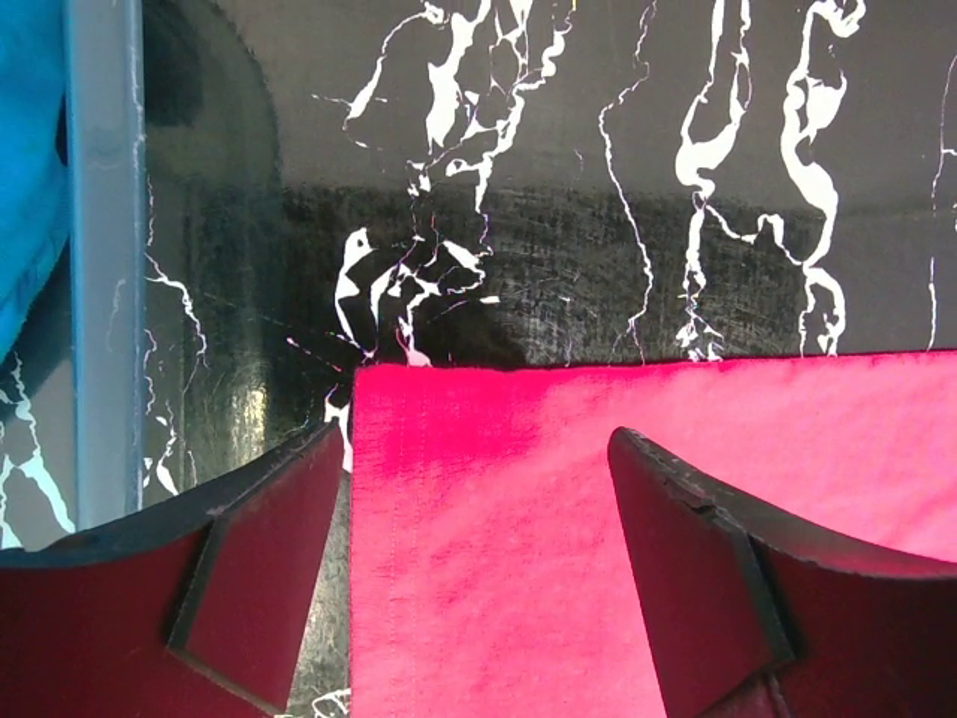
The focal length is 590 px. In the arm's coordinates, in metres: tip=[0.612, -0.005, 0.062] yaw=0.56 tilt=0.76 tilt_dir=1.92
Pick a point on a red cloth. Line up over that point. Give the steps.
Red cloth: pixel (497, 606)
Going straight down, the gripper lands at: (448, 408)
Error right in the image ~ 0.018 m
Error up in the image ~ -0.073 m
Image right, in the arm's axes = (cos(yaw), sin(yaw)) = (cos(0.56), sin(0.56)) = (0.847, 0.531)
Image up, in the arm's axes = (-sin(yaw), cos(yaw)) = (-0.531, 0.847)
Move = error right * image right + error up * image up = 0.018 * (0.847, 0.531) + (-0.073) * (-0.531, 0.847) = (0.054, -0.052) m
Target = tip + move = (0.612, -0.005) + (0.054, -0.052) = (0.666, -0.057) m
Distance to move = sqrt(0.054**2 + (-0.052)**2) = 0.075 m
Already lined up (within 0.02 m)? 0.075 >= 0.02, so no
